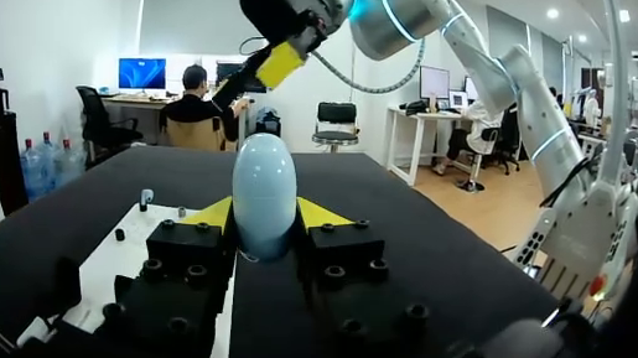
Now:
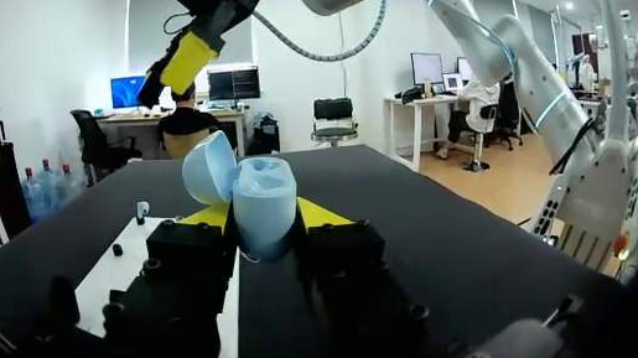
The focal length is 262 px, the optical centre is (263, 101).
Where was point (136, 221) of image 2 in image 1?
[139, 207]
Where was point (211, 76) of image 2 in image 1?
[219, 66]
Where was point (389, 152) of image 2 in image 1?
[387, 162]
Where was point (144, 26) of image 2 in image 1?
[159, 8]
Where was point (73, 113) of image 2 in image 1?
[79, 89]
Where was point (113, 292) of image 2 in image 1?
[118, 279]
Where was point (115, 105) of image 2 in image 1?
[121, 85]
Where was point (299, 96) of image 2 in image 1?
[304, 95]
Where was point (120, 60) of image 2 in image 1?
[131, 40]
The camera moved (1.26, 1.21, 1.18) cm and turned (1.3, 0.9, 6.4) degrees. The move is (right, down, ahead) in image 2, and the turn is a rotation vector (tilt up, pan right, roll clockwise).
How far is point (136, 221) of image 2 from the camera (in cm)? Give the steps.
Match in image 1: (139, 207)
Lens distortion: too large to triangulate
Estimated depth ~ 30.5 cm
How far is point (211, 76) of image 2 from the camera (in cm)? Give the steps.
Match in image 1: (219, 66)
Lens distortion: small
With the camera's turn undone = (219, 66) rotated by (-1.3, -0.9, -6.4) degrees = (212, 77)
Disparity in x = 212 - 211 = 1 px, too small to triangulate
Estimated depth ~ 267.3 cm
